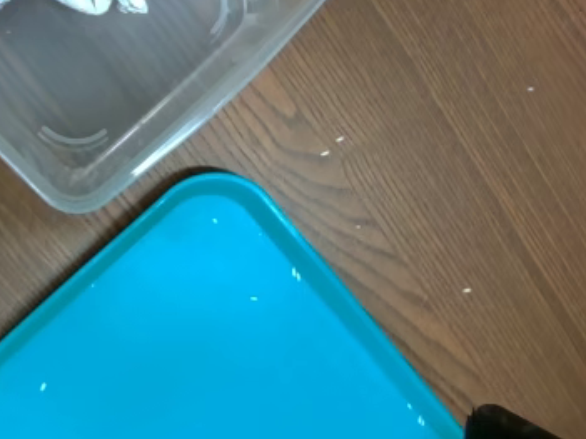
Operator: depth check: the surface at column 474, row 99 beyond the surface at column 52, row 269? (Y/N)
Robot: Y
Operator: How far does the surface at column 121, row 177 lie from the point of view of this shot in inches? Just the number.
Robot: 12.6
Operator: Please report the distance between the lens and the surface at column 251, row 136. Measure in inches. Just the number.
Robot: 14.3
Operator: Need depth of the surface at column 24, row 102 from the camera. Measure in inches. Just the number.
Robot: 11.8
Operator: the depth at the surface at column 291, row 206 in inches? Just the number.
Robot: 14.9
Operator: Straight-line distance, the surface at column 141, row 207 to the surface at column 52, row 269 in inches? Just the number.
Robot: 2.7
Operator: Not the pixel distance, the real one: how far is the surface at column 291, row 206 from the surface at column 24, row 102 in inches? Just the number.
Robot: 7.3
